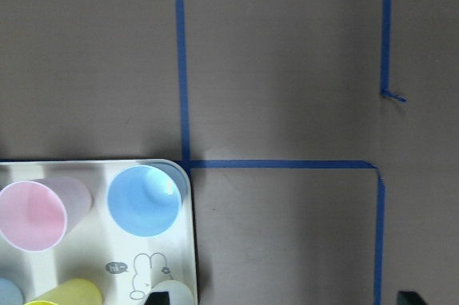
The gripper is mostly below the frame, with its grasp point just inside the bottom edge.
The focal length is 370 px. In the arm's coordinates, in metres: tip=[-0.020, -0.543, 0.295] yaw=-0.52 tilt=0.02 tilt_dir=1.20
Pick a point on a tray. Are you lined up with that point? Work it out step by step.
Tray: pixel (137, 267)
Where the gripper would land: (270, 189)
Gap right in the picture ~ -0.174 m
Gap up in the picture ~ -0.099 m
Picture right, in the arm's axes = (cos(yaw), sin(yaw)) = (cos(-0.52), sin(-0.52)) = (0.868, -0.497)
Picture up, in the arm's axes = (-sin(yaw), cos(yaw)) = (0.497, 0.868)
Move = gap right * picture right + gap up * picture up = -0.174 * (0.868, -0.497) + (-0.099) * (0.497, 0.868) = (-0.200, 0.001) m
Goal = tip + move = (-0.020, -0.543) + (-0.200, 0.001) = (-0.220, -0.542) m
Length of the move = sqrt((-0.200)**2 + 0.001**2) = 0.200 m
Lined up (within 0.02 m)? 0.200 >= 0.02, so no
